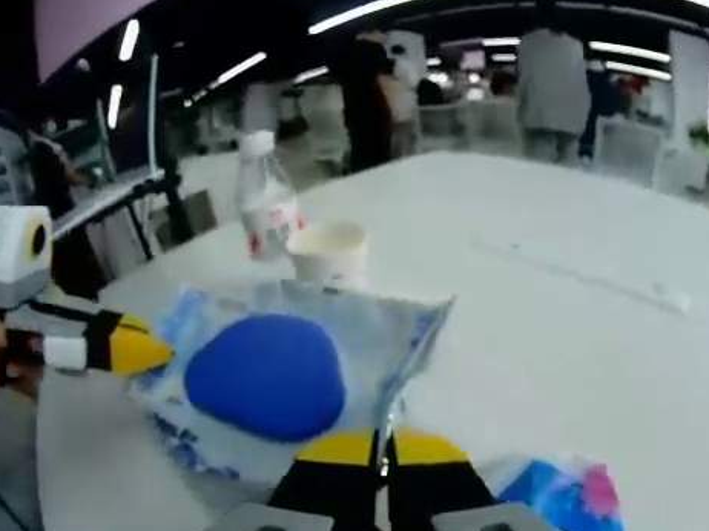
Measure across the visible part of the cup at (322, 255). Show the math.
Real size ≈ 6.1 cm
Edges: (290, 255), (366, 255)
Size in the image = 366 - 290 = 76 px
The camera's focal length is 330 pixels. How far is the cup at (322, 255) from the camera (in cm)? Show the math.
Depth = focal length * real size / size in the image = 330 * 6.1 / 76 = 26.5 cm
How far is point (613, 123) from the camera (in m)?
1.338
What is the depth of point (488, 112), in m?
2.001
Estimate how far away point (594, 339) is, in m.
0.238
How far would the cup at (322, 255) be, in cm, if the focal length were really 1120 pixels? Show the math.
Depth = focal length * real size / size in the image = 1120 * 6.1 / 76 = 89.9 cm
